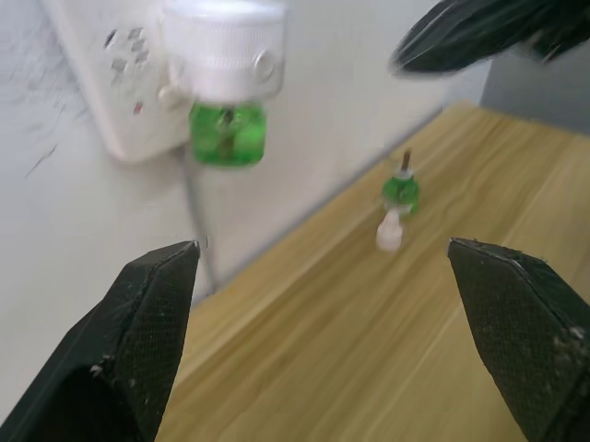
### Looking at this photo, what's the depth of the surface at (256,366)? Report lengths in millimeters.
319 millimeters

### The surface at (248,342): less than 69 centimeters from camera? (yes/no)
Yes

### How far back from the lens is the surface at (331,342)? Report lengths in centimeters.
33.1 centimeters

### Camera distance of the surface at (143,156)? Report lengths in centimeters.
22.1 centimeters

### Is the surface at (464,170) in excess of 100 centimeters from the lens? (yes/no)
No

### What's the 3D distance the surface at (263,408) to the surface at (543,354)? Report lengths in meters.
0.271 meters

